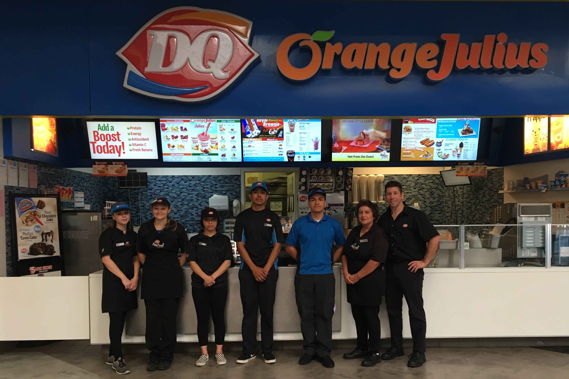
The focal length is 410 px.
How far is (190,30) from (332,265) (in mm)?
2577

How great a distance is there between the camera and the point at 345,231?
6648 millimetres

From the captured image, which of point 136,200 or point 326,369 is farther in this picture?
point 136,200

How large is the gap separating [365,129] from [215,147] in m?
2.14

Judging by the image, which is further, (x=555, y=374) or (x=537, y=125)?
(x=537, y=125)

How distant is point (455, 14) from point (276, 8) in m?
1.71

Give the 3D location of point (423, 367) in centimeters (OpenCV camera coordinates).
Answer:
(121, 156, 361)

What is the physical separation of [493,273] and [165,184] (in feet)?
16.8

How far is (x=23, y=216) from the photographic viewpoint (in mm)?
4570

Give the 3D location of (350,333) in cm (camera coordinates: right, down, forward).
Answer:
(64, 140, 402)

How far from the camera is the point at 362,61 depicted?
3.94 meters

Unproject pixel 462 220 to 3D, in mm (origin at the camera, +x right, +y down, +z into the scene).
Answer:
(3003, 524, 6969)

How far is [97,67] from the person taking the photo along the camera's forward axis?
12.7ft

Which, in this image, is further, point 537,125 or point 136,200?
point 136,200

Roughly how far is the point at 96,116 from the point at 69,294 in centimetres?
175

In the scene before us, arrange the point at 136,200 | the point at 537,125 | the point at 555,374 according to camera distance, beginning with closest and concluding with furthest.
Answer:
the point at 555,374 → the point at 537,125 → the point at 136,200

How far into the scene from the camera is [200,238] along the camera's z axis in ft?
12.1

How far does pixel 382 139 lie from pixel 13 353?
5023mm

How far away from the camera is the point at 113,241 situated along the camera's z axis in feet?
11.7

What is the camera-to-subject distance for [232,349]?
160 inches

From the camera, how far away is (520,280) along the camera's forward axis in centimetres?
401

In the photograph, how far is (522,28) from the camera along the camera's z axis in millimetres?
3959

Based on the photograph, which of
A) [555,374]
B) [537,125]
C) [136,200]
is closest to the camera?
[555,374]
